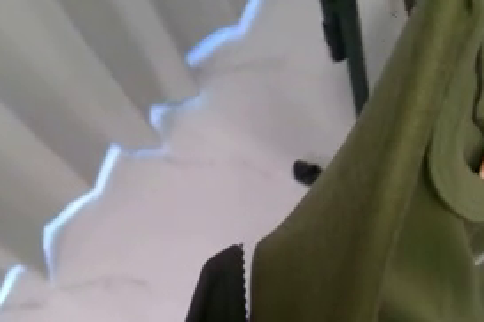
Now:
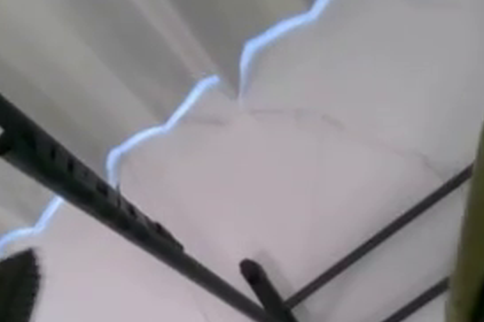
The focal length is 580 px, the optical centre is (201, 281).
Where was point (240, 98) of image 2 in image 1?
[51, 276]
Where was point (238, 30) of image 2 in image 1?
[33, 220]
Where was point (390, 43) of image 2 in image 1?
[170, 203]
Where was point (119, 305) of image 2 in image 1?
out of view
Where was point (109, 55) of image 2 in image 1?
out of view
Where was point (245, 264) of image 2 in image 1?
out of view
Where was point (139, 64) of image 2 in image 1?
out of view
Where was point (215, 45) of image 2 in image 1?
[14, 239]
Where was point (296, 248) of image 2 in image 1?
out of view
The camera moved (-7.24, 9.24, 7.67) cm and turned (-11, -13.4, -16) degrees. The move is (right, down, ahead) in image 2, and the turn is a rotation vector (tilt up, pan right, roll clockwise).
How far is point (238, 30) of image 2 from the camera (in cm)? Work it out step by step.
Match in image 1: (33, 220)
Lens distortion: small
Corrected for the turn = (33, 220) rotated by (11, 13.4, 16) degrees = (206, 83)
Parallax in y = 83 - 30 = 53 px
Pixels from centre = 83 - 281 = -198 px
Depth = (focal length × move down - pixels from centre × move ahead) / parallax = (580 × 9.24 - (-198) × 7.67) / 53 = (5359.2 - (-1518.66)) / 53 = 6877.86 / 53 = 129.8 cm
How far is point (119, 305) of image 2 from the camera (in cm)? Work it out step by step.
Match in image 1: out of view, so can't triangulate
Estimated depth ≈ 129.1 cm
